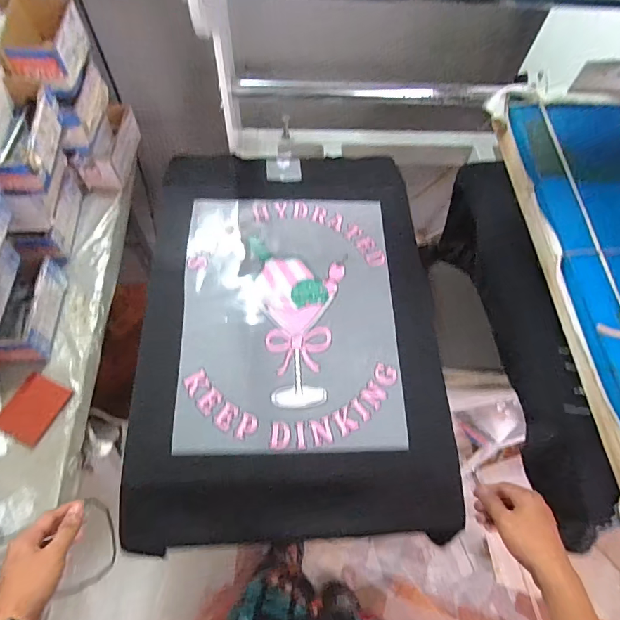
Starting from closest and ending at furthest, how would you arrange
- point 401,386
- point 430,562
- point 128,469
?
point 128,469
point 401,386
point 430,562

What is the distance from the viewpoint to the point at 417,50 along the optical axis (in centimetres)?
88.4

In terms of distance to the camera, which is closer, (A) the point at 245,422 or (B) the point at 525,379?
(A) the point at 245,422

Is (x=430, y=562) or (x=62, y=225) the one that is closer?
(x=62, y=225)

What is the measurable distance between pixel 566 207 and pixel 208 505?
0.598 m

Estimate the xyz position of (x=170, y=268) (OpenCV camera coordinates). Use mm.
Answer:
(-202, -60, 603)

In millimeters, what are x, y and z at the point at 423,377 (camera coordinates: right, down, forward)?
(151, 89, 554)

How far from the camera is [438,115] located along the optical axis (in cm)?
90.6

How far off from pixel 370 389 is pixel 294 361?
106 mm

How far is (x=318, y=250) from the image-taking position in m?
0.635

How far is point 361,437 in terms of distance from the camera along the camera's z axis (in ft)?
1.696

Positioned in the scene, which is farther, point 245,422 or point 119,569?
point 119,569

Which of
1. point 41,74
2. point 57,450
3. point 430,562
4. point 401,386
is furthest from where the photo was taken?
point 430,562

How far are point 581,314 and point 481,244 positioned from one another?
0.269m

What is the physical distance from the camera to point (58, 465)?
1.952 feet

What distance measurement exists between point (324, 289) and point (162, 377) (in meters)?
0.252

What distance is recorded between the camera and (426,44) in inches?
34.22

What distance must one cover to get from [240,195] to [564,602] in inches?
26.27

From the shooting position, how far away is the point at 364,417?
52.6 centimetres

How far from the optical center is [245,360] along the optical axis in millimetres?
552

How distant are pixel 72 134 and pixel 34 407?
0.470 m

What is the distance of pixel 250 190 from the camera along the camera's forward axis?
27.69 inches

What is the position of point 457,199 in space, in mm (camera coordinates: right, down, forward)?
(291, -217, 822)
